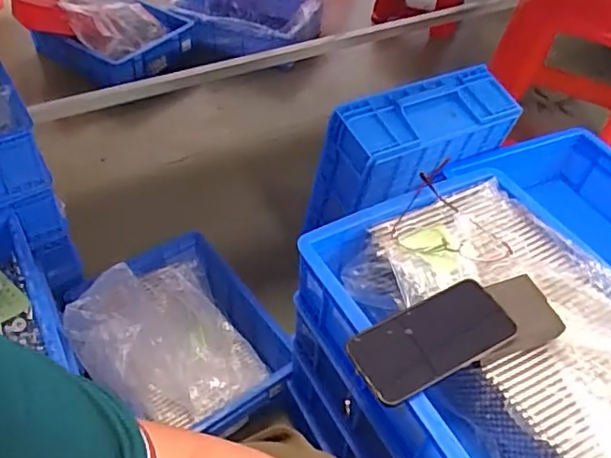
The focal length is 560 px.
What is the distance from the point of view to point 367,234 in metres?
0.682

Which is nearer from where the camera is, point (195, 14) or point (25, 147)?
point (25, 147)

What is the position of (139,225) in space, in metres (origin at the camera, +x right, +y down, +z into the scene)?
(-0.420, -0.008, 1.400)

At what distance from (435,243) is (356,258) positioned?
0.306 feet

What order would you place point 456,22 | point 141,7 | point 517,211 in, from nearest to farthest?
1. point 517,211
2. point 141,7
3. point 456,22

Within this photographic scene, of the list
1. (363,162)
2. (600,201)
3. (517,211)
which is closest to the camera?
(517,211)

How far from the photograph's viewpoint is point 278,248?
1.278m

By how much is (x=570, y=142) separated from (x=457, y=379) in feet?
1.959

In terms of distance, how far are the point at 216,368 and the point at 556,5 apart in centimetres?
99.0

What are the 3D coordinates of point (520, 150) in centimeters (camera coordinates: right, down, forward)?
(36.7, -13.5, 97.4)

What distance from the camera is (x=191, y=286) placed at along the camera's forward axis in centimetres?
92.3

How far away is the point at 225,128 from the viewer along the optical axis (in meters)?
1.446

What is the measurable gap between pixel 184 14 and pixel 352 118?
0.962m

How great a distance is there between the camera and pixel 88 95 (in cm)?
120.2

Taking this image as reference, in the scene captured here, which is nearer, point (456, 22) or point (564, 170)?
point (564, 170)

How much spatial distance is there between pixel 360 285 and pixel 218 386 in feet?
0.979

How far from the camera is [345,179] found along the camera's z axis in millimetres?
881

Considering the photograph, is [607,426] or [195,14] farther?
[195,14]

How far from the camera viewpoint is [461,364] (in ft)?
1.751

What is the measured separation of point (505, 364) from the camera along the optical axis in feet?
1.887

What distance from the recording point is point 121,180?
1392 mm

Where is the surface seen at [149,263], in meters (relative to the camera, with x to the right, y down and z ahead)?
(-0.276, 0.060, 0.976)

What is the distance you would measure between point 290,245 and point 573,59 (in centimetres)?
91.8
